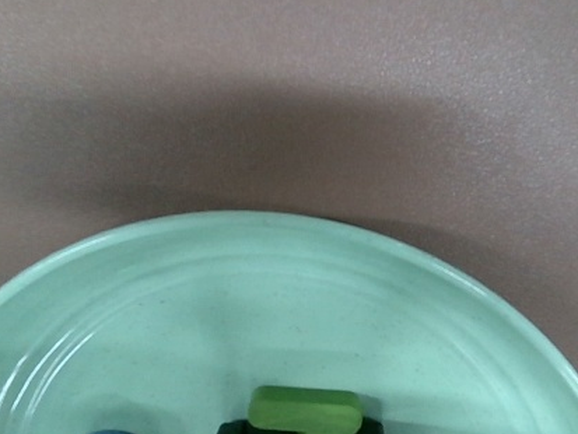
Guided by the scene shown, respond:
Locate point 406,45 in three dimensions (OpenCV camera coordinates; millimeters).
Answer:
(29, -43, 136)

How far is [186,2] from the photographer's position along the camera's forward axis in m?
0.14

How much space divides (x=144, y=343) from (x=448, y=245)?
0.291 ft

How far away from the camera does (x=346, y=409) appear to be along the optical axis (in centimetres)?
14.1

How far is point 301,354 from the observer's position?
0.489ft

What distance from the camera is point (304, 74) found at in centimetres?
14.0

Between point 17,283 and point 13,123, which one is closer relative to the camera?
point 17,283

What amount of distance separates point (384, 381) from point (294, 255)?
45 mm

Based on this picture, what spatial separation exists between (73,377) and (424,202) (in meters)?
0.11

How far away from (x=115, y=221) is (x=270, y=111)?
2.08 inches

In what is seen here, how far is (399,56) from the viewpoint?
137 millimetres

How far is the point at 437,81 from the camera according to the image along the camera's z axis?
0.14 m

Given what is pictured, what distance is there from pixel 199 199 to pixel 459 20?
0.266 ft

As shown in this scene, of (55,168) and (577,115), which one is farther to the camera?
(55,168)

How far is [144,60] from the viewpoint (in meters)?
0.14

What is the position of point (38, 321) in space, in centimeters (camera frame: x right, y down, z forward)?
(-6.5, 2.7, 14.4)

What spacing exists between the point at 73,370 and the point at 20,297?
0.03 meters

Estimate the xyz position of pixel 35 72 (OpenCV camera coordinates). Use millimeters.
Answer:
(-66, -38, 150)

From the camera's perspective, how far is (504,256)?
0.460 feet

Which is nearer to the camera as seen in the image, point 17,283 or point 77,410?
point 17,283

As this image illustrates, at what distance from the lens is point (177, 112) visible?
0.480 feet
